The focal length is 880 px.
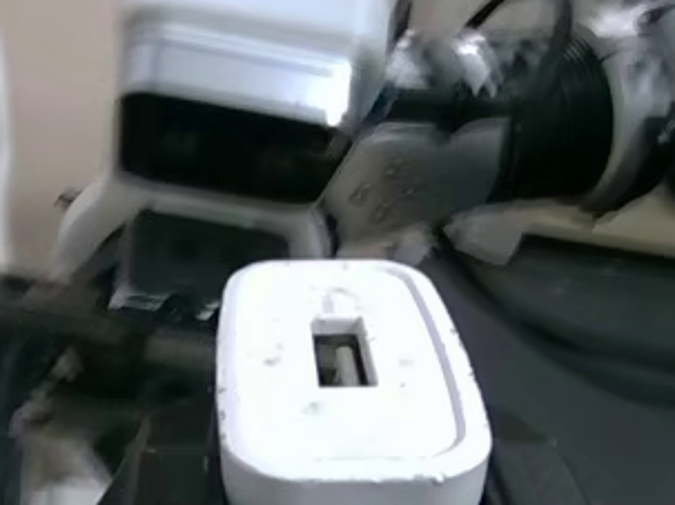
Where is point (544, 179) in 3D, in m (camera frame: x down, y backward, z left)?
(-0.023, -0.299, -0.066)

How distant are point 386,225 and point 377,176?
0.087ft

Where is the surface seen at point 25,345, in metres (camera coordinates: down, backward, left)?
(0.019, -0.176, 0.065)

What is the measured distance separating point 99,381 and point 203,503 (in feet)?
0.389

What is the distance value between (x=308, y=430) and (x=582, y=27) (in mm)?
266

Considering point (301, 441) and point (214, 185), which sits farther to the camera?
point (214, 185)

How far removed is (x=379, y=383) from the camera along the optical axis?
2.99 inches

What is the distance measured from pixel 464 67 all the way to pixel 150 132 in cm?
15.0

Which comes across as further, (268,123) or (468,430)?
(268,123)

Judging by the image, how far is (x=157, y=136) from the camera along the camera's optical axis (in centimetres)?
15.9

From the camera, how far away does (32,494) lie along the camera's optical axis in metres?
0.154

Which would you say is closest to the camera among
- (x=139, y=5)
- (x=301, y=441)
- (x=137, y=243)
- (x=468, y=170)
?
(x=301, y=441)

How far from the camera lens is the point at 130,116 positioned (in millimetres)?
153

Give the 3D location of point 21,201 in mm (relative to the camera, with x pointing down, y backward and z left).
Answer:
(-20, -336, 123)

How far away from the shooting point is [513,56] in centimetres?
29.5

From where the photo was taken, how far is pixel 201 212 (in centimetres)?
18.8

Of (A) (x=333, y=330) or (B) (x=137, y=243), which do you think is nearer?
(A) (x=333, y=330)

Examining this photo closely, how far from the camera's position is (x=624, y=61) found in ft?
0.989

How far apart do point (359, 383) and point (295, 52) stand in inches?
3.08

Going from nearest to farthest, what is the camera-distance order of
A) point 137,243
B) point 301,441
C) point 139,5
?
point 301,441 < point 139,5 < point 137,243

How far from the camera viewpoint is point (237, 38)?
0.144 m

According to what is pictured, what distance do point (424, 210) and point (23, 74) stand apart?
0.799ft

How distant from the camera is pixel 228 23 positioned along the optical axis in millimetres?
143
